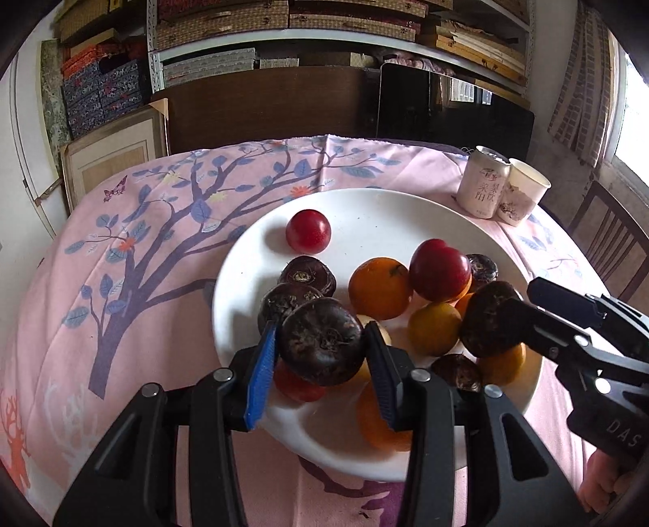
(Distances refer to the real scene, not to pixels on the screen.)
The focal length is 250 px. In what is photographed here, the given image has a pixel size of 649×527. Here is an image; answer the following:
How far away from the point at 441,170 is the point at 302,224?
317 mm

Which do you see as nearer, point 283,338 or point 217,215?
point 283,338

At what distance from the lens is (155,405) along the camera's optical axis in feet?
0.185

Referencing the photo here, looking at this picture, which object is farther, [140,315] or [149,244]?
[149,244]

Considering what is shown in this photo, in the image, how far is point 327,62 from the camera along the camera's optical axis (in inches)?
31.18

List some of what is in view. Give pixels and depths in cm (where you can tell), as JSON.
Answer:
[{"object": "white plate", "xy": [365, 210], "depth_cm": 25.0}, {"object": "dark brown fruit", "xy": [321, 347], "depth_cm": 10.4}, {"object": "wooden chair", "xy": [609, 240]}]

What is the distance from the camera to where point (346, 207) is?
246mm

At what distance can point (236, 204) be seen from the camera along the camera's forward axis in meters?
0.283

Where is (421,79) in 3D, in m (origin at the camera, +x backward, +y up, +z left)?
(-0.723, 0.747, -0.400)

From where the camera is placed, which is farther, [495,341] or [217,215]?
[217,215]

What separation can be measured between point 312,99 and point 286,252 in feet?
2.898

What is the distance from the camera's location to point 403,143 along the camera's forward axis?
0.468 meters

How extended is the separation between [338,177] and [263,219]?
0.530 ft

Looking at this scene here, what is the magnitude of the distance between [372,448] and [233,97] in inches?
42.02

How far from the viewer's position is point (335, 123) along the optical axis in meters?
0.894

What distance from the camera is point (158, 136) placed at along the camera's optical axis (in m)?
0.732

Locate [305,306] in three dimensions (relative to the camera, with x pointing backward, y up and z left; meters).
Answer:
(-0.114, -0.018, 0.007)

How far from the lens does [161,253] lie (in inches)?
8.61
